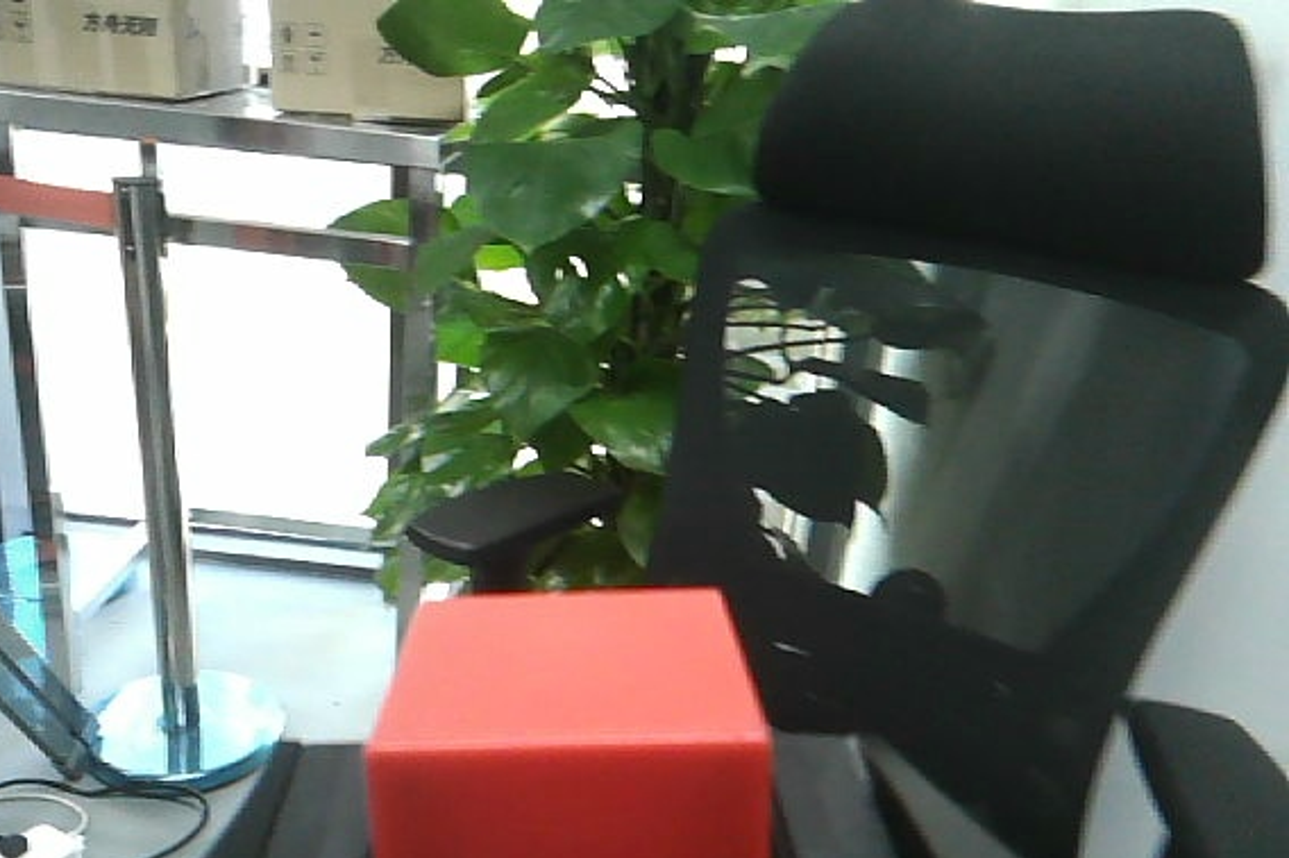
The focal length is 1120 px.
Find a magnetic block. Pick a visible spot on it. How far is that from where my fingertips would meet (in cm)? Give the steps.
Where the fingertips would meet: pixel (565, 785), depth ≈ 12.0 cm
Magnetic block: pixel (573, 829), depth ≈ 10.0 cm
Ahead = object depth - fingertip depth = 10.0 - 12.0 = -2.0 cm
Right of the fingertips ≈ 0.1 cm
Down from the fingertips ≈ -0.1 cm
Distance = √(ahead² + right² + down²) = √((-2.0)² + 0.1² + (-0.1)²) = 2.0 cm
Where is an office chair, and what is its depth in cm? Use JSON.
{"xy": [1020, 411], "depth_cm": 94.6}
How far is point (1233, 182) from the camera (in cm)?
83.1
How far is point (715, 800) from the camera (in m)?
0.100
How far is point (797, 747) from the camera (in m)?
0.097
